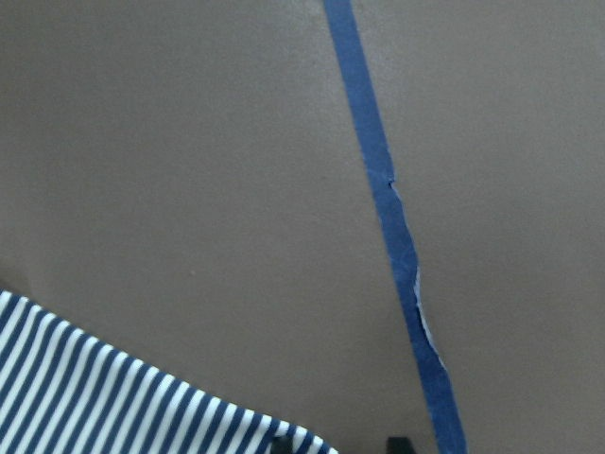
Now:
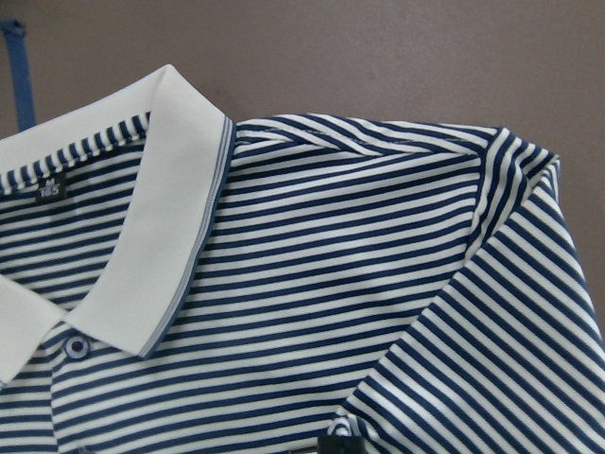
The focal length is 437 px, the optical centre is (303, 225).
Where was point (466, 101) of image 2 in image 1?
out of view
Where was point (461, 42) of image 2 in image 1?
out of view
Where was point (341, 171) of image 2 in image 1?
out of view
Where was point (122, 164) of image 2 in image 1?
out of view
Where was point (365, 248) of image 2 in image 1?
out of view
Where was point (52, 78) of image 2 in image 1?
out of view
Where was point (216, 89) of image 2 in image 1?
out of view
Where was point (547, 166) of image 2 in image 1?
out of view
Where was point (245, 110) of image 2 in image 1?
out of view
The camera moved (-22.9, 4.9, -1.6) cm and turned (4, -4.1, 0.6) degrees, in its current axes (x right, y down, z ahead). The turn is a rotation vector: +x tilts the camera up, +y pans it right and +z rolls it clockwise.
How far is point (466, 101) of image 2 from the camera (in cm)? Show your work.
In image 1: out of view, so can't triangulate
Estimated depth ≈ 20.2 cm
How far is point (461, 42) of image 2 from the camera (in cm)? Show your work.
In image 1: out of view, so can't triangulate
Estimated depth ≈ 20.5 cm
